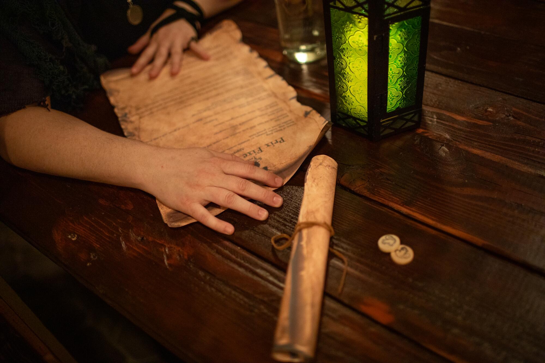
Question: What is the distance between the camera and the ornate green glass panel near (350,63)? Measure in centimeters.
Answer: ~66 cm

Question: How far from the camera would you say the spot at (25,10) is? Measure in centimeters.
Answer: ~78 cm

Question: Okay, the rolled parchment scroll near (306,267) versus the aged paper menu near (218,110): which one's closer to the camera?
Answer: the rolled parchment scroll

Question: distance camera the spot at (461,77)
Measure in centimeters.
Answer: ~79 cm

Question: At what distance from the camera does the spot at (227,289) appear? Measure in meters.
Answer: ~0.60 m

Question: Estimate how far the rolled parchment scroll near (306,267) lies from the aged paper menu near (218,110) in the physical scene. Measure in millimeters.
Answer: ~340 mm

